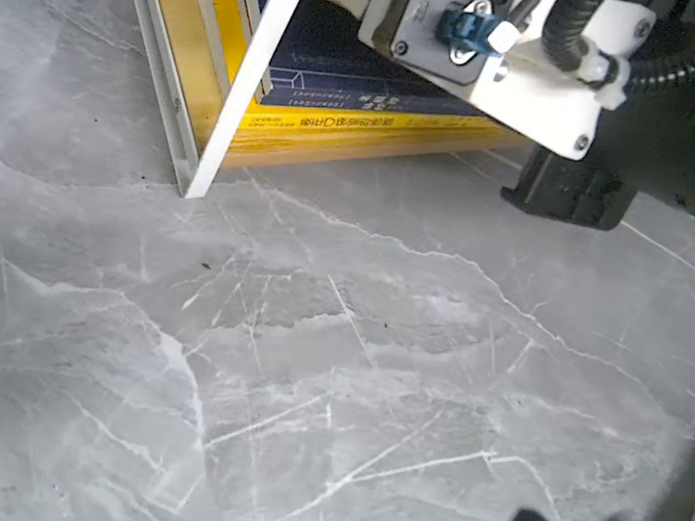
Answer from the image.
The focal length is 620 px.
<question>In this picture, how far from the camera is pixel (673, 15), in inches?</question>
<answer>9.2 inches or so.</answer>
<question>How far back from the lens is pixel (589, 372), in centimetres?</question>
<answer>41.7 centimetres.</answer>
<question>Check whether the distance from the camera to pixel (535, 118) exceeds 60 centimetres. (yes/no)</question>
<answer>No.</answer>
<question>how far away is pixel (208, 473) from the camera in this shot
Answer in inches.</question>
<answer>About 11.1 inches from the camera.</answer>
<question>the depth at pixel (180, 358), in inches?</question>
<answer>About 11.6 inches.</answer>
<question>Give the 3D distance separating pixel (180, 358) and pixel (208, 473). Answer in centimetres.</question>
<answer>That's roughly 5.0 centimetres.</answer>
